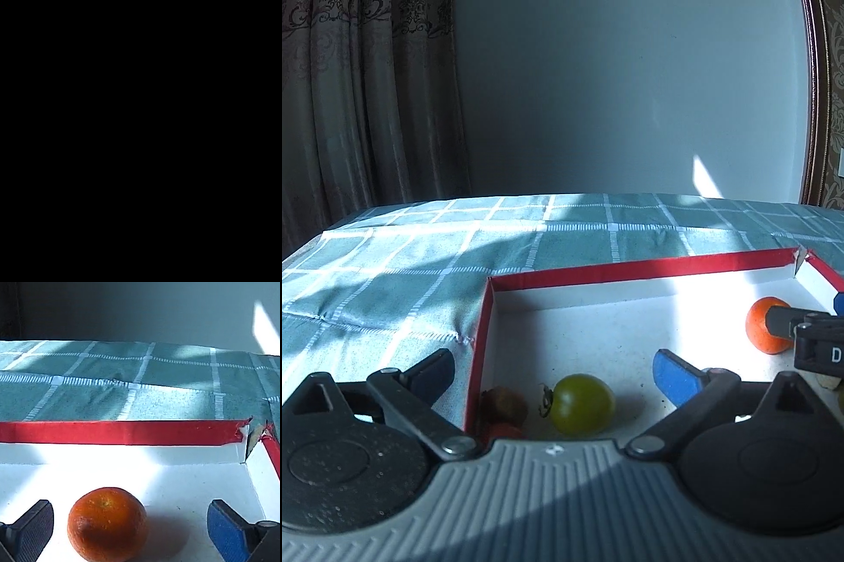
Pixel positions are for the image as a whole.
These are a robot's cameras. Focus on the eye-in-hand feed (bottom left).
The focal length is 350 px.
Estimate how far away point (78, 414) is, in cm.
33.9
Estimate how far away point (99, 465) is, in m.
0.256
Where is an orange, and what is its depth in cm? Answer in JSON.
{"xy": [108, 526], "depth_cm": 17.3}
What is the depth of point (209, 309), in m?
0.969
